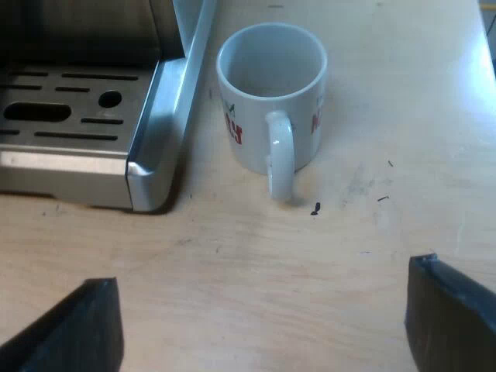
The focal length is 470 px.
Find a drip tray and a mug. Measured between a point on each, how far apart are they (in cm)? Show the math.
Drip tray: at (70, 116), depth ≈ 37.7 cm
Mug: at (271, 101), depth ≈ 33.1 cm
Difference in the image plane ≈ 15.8 cm
Depth difference = 37.7 - 33.1 = 4.6 cm
Total distance = √(difference in the image plane² + depth difference²) = √(15.8² + 4.6²) = 16.5 cm
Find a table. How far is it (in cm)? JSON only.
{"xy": [232, 256], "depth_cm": 36.8}
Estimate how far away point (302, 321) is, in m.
0.338
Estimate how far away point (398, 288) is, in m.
0.347
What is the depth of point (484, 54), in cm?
47.2
